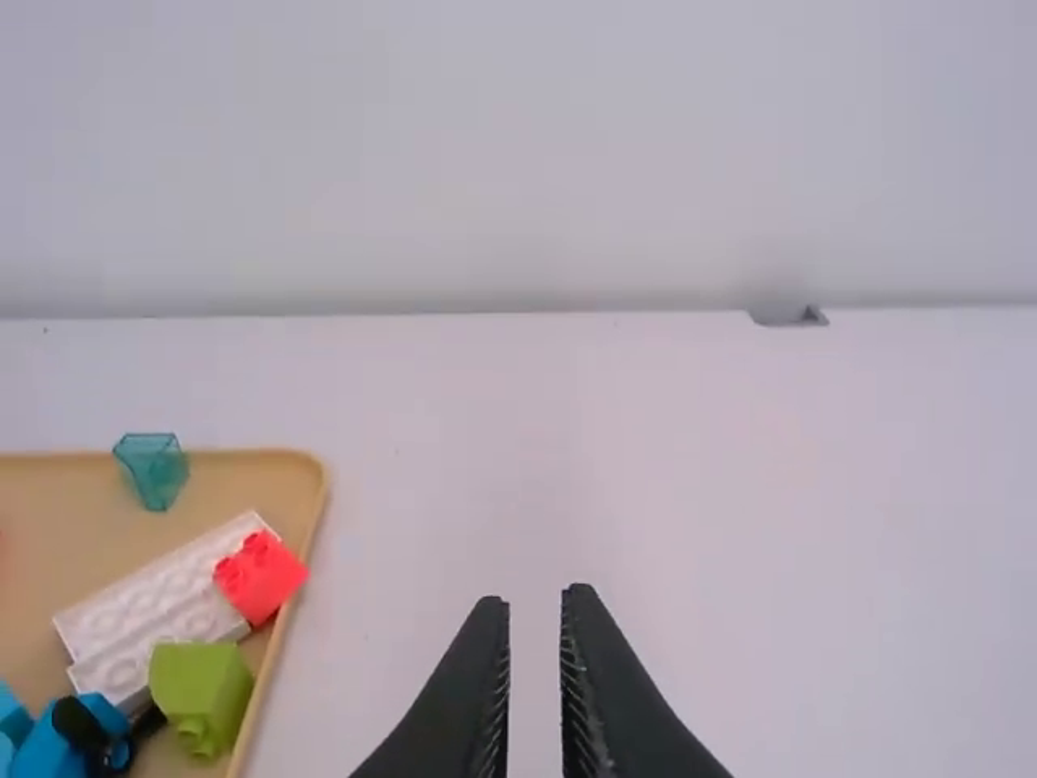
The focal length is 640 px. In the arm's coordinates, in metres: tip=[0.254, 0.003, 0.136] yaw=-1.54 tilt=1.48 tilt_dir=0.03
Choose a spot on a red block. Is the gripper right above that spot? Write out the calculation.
Red block: at (260, 576)
Spot straight below the gripper: below the picture
Offset right in the picture ≈ -0.126 m
Offset up in the picture ≈ 0.141 m
Picture right, in the arm's axes = (cos(yaw), sin(yaw)) = (cos(-1.54), sin(-1.54)) = (0.031, -1.000)
Picture up, in the arm's axes = (-sin(yaw), cos(yaw)) = (1.000, 0.031)
Move = offset right × picture right + offset up × picture up = -0.126 × (0.031, -1.000) + 0.141 × (1.000, 0.031) = (0.137, 0.130) m
Goal = tip + move = (0.254, 0.003) + (0.137, 0.130) = (0.391, 0.133) m
Distance to move = √(0.137² + 0.130²) = 0.189 m
Lined up (within 0.02 m)? 0.189 ≥ 0.02, so no
